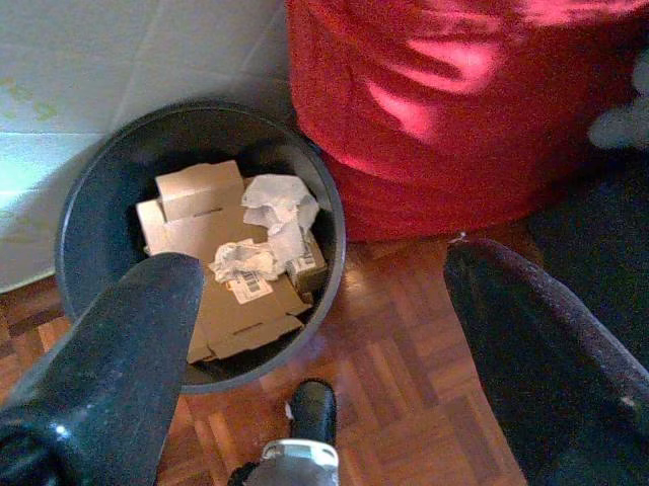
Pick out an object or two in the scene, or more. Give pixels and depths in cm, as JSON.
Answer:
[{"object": "black bin", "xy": [96, 181], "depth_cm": 43.1}]

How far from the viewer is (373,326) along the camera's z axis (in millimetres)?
653

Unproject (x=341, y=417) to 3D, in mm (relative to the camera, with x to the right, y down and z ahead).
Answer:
(25, 277, 633)

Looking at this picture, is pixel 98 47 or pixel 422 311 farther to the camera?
pixel 422 311

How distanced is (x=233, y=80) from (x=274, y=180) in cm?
12.1

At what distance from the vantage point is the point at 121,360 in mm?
62

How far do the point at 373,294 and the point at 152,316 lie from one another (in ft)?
1.975

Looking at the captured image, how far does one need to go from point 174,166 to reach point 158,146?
3.8 cm

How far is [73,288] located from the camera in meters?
0.402

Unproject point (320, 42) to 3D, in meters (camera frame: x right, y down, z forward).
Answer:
(-0.003, -0.135, 0.282)

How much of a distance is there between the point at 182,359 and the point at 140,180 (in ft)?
1.472

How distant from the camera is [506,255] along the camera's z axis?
8.4 cm

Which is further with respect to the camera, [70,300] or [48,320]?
[48,320]

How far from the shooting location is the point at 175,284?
8.4 centimetres

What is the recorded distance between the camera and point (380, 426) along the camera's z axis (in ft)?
2.063

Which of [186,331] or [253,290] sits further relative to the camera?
[253,290]

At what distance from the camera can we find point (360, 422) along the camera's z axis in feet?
2.072

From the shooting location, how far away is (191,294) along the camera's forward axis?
0.090m
